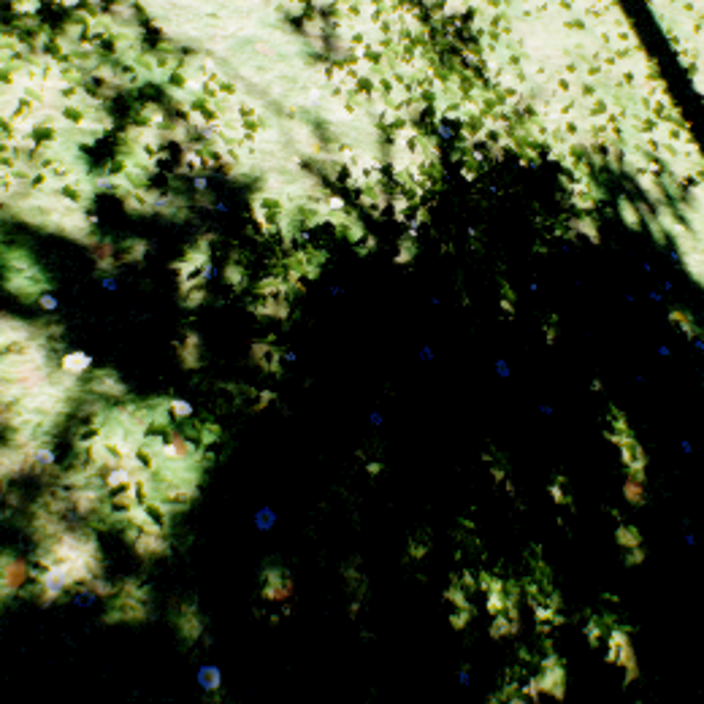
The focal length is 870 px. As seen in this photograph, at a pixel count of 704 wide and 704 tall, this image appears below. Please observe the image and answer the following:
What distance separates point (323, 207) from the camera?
500cm

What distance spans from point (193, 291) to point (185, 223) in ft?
1.47

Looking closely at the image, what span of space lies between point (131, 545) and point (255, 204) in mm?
2058

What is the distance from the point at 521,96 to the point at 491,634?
4.33 metres

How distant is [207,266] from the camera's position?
4340 mm

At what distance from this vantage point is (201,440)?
12.3ft

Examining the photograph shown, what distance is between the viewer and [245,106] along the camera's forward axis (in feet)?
17.2

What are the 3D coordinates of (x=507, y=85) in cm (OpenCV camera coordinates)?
(127, -219, 676)

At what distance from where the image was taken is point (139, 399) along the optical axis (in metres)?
3.81

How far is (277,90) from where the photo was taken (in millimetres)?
5482

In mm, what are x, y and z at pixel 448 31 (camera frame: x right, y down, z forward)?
(792, -2656, 6777)

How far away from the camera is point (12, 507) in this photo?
3360 millimetres

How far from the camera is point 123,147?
4.63 metres

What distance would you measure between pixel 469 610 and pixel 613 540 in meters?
0.97

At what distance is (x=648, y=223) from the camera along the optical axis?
6352mm

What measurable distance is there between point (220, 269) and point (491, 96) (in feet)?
10.1

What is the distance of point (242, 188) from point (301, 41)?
172cm

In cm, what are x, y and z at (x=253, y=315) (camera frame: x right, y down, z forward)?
(-47, -20, 424)
